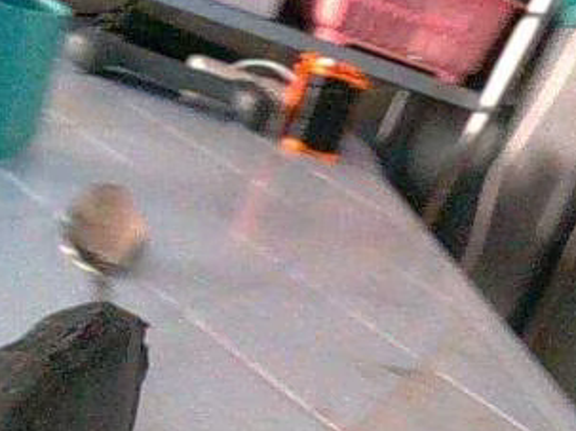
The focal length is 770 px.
Measured from the camera, point (278, 120) is 0.818 metres away.
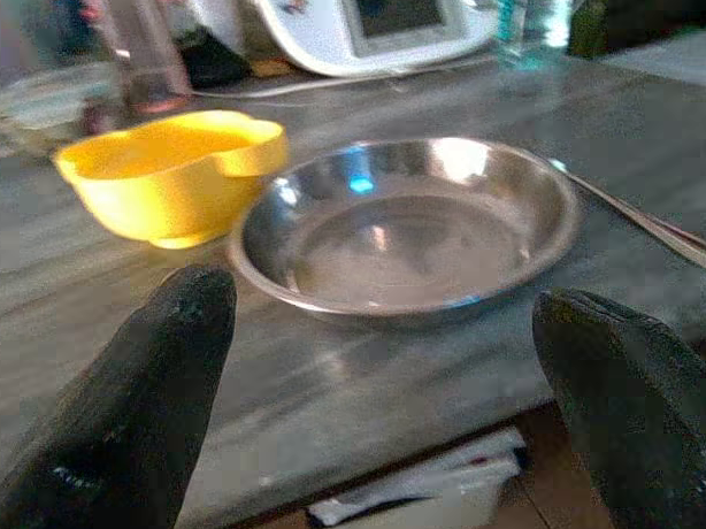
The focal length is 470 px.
Measured from the camera, point (306, 99) is 0.514 metres away.
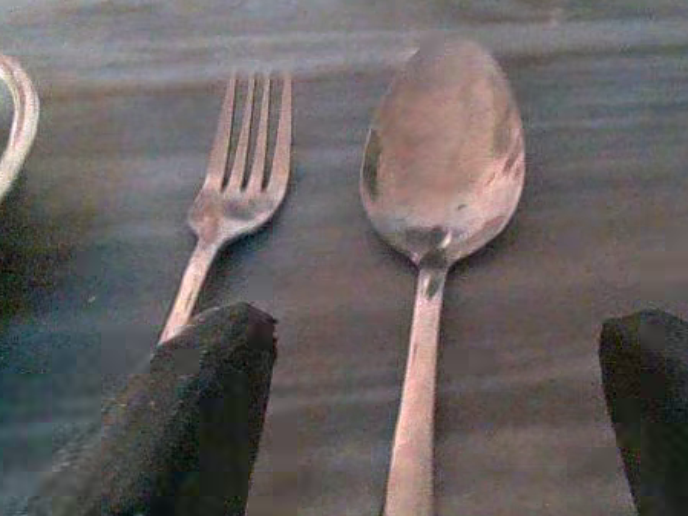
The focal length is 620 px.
Measured from the camera, point (517, 463) is 0.104 metres away.
